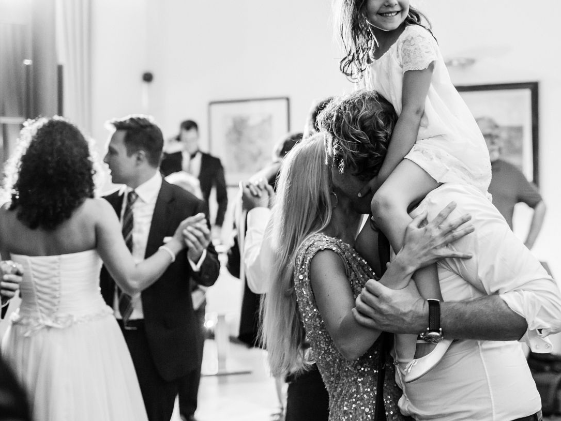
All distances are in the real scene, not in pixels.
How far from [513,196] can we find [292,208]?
372 centimetres

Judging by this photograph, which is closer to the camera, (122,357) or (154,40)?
(122,357)

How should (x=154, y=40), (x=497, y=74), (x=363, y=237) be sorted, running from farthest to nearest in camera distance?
1. (x=154, y=40)
2. (x=497, y=74)
3. (x=363, y=237)

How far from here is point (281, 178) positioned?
2.14 meters

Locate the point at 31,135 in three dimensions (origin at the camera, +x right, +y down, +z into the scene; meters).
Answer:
(-0.87, -0.26, 2.93)

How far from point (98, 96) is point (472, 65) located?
3.52 m

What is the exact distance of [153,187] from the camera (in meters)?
3.62

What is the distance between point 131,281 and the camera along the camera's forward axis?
3.09 m

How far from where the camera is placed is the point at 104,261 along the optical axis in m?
3.12

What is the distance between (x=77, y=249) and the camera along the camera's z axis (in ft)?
10.0

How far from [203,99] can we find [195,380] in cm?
451

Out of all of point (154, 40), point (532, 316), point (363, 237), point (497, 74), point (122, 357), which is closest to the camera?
point (532, 316)

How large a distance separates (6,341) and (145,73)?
5.60 metres

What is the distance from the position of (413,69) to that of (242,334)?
1.81m

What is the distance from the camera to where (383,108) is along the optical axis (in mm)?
1998

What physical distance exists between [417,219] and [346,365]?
0.39 metres

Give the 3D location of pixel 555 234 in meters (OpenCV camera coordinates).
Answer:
(2.08, 0.18, 6.18)

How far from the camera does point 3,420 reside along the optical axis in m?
0.61

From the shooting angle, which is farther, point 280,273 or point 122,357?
point 122,357

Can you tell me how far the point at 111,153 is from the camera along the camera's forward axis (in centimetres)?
361

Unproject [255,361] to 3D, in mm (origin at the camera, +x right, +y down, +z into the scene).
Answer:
(-229, 1375, 7513)

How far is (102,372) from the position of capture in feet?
10.0

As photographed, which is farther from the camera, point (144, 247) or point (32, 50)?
point (32, 50)
